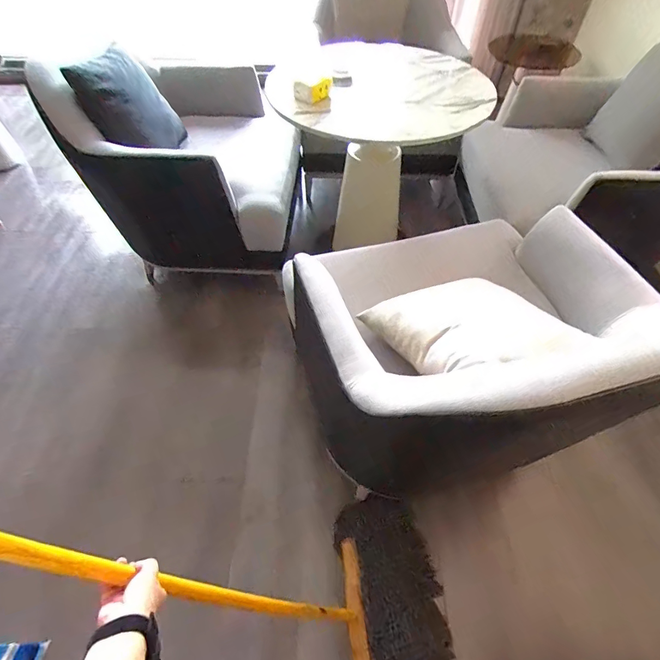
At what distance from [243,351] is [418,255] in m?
0.825

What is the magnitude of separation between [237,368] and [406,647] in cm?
108.9

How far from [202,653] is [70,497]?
663mm

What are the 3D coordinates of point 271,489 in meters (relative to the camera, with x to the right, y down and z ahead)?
(-0.207, 0.566, 1.454)

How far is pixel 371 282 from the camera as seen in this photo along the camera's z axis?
51.32 inches

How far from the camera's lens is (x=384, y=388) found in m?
0.739

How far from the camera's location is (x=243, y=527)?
1.403 metres

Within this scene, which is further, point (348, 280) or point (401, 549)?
point (348, 280)

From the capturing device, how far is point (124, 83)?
138.8 cm

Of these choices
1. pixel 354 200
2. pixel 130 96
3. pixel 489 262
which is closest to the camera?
pixel 489 262

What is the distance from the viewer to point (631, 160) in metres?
1.650

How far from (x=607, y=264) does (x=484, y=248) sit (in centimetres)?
33.5

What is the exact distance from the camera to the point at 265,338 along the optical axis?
5.514 feet

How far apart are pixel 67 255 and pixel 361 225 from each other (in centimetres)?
142.2

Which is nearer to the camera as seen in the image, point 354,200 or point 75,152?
point 75,152

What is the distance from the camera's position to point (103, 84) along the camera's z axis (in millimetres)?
1385

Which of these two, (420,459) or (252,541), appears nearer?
(420,459)

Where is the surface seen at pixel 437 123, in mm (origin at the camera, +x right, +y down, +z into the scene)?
(356, -685, 1355)

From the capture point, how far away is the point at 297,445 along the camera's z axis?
149.1cm

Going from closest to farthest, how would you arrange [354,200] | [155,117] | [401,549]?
[401,549] → [155,117] → [354,200]

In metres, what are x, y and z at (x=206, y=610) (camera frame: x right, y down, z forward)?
(-0.405, 0.918, 1.338)

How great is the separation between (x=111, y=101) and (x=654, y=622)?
267.5 centimetres

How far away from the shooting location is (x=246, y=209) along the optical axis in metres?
1.483
